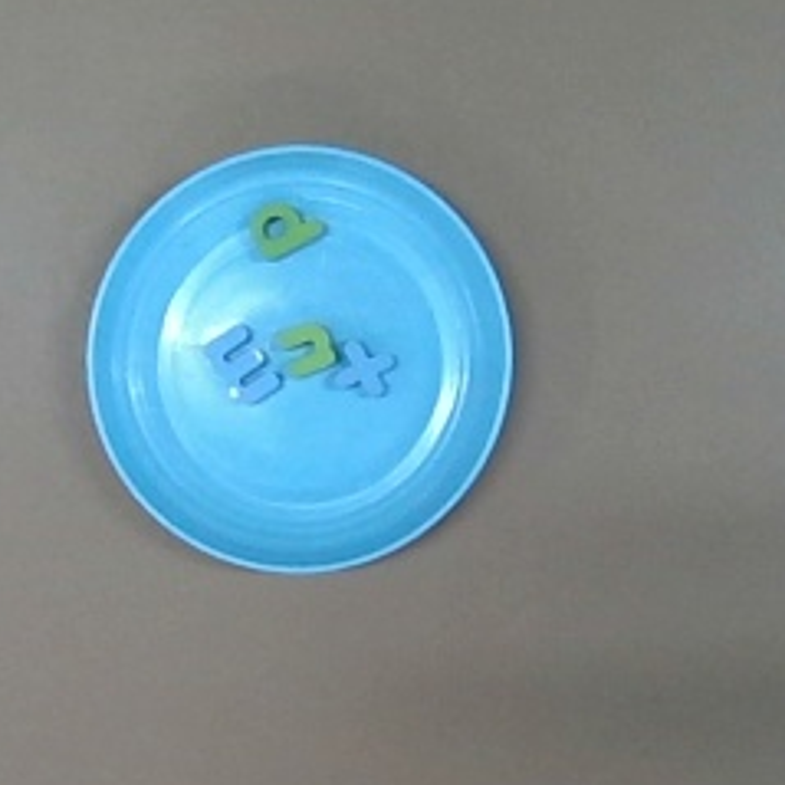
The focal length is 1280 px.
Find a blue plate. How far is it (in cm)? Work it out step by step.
Position in the image: (300, 316)
Edges: (300, 146), (300, 569)
Size in pixels = 569 - 146 = 423 px
Physical size ≈ 19.8 cm
Depth = focal length * physical size / size in pixels = 1280 * 19.8 / 423 = 59.9 cm
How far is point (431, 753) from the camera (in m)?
0.643
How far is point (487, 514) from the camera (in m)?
0.626
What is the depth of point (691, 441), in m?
0.614
